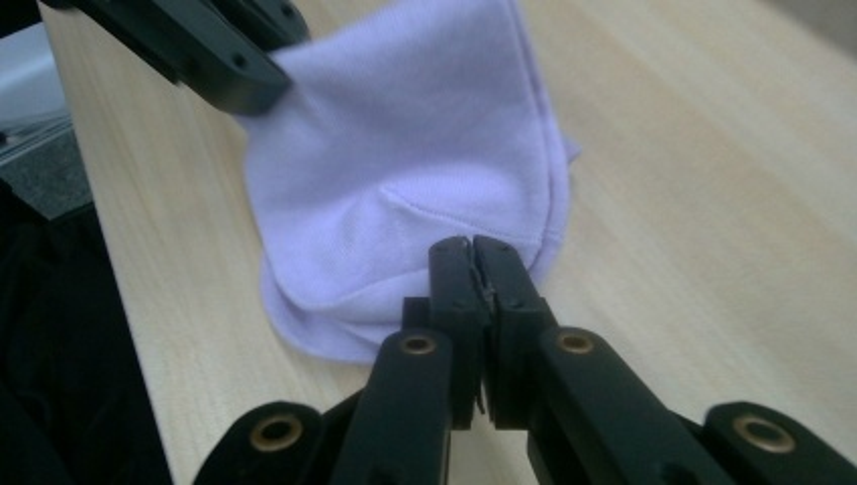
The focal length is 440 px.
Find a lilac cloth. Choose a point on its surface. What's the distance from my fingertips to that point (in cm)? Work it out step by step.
Where the fingertips would meet: at (462, 268), depth ≈ 11.2 cm
Lilac cloth: at (409, 152), depth ≈ 10.5 cm
Ahead = object depth - fingertip depth = 10.5 - 11.2 = -0.7 cm
Right of the fingertips ≈ -1.3 cm
Down from the fingertips ≈ -2.8 cm
Total distance = √(ahead² + right² + down²) = √((-0.7)² + (-1.3)² + (-2.8)²) = 3.2 cm
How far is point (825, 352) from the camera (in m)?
0.112
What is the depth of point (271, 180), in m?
0.106
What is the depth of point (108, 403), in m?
0.218
